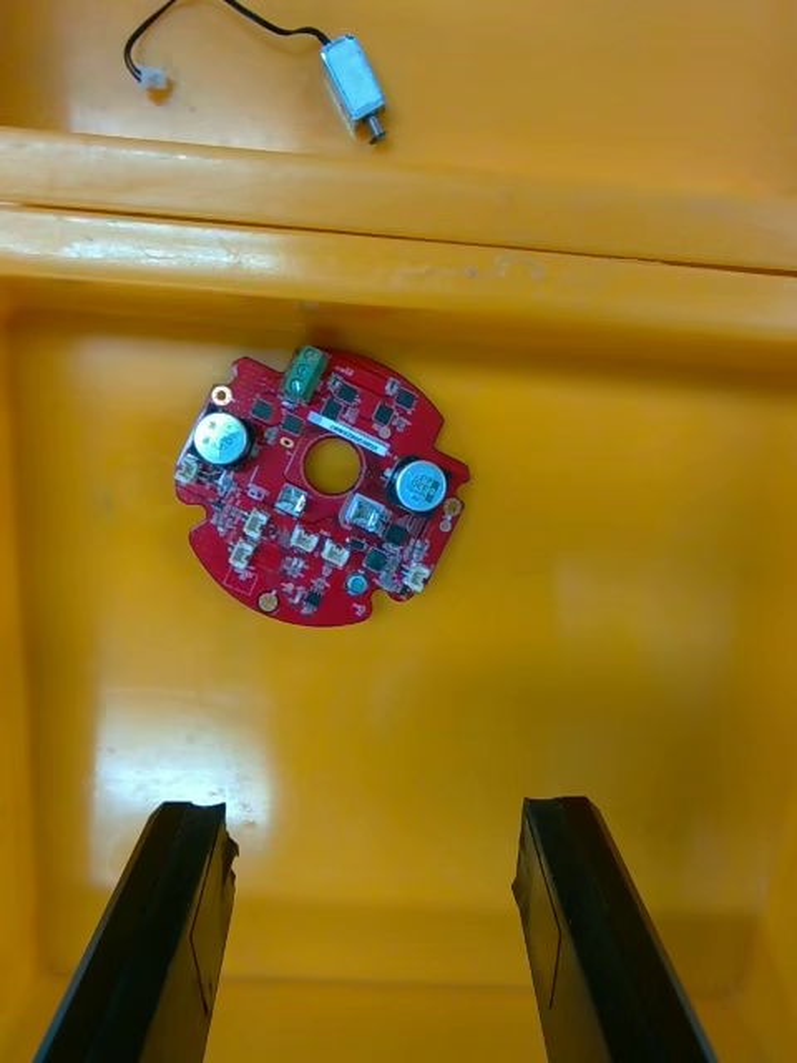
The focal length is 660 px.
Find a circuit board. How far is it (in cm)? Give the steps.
Pixel: (306, 532)
Opposite edges: (195, 426), (444, 551)
Span in pixels = √((444 - 195)² + (551 - 426)²) = 279 px
Physical span ≈ 9.0 cm
Depth = focal length · physical span / span in pixels = 660 · 9.0 / 279 = 21.3 cm
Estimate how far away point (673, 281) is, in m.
0.149
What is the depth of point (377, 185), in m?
0.143
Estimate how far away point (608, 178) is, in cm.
20.3
